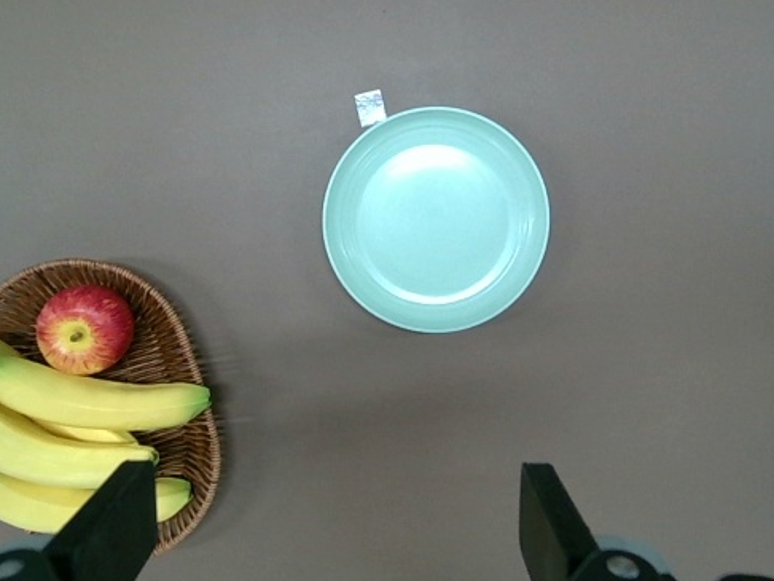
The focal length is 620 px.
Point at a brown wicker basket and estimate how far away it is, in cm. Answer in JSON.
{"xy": [191, 378], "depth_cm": 53.7}
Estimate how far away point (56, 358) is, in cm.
49.4
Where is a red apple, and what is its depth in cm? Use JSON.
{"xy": [83, 327], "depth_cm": 49.5}
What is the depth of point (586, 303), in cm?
56.4
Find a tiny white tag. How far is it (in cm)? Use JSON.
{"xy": [368, 105], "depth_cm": 55.3}
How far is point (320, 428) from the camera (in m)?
0.57
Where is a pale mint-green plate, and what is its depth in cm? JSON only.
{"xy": [437, 218], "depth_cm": 55.4}
